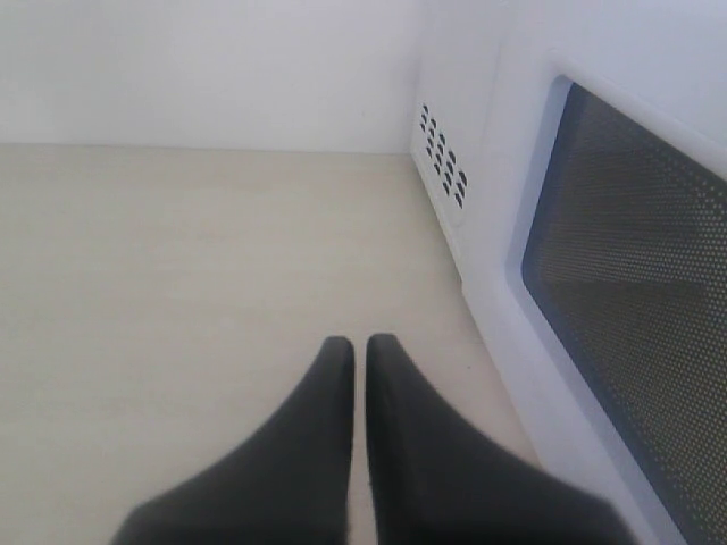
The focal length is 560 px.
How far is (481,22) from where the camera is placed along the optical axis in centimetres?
39.6

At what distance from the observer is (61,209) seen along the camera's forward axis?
482 mm

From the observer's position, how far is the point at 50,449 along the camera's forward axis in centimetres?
28.5

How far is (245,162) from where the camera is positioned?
0.595m

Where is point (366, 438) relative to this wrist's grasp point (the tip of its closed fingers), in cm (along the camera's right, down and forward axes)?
(-0.1, 0.7, -0.6)

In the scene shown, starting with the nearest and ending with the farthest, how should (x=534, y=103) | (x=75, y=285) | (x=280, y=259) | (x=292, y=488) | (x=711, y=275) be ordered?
(x=292, y=488), (x=711, y=275), (x=534, y=103), (x=75, y=285), (x=280, y=259)

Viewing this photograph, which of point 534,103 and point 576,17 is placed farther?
point 534,103

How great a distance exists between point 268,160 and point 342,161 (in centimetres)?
8.1

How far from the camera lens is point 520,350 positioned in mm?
327

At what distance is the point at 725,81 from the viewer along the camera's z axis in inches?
6.91

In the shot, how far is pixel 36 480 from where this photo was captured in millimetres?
269

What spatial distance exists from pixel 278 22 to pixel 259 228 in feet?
0.683

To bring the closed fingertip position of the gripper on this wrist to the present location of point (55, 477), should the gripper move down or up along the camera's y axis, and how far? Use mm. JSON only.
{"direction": "down", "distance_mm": 79}

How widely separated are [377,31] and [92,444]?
1.432 ft

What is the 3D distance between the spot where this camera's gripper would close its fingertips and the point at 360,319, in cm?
27.2

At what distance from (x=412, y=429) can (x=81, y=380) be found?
302 mm

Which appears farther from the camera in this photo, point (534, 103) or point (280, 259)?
point (280, 259)

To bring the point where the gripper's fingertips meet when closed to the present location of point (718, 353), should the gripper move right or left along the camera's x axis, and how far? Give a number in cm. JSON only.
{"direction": "right", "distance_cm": 11.9}

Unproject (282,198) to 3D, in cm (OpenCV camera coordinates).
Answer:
(-7.6, -4.7, 53.5)

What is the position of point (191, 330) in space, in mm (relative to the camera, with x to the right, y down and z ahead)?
(-111, 55, 367)

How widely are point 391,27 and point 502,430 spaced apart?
397 mm

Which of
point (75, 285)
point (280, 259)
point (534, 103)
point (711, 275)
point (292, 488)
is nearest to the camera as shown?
point (292, 488)

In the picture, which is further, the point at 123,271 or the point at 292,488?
the point at 123,271

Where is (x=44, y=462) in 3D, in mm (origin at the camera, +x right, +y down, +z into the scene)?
(-156, 106, 278)

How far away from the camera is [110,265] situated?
0.420 m

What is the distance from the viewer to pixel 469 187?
407 mm

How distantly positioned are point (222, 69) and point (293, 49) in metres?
0.075
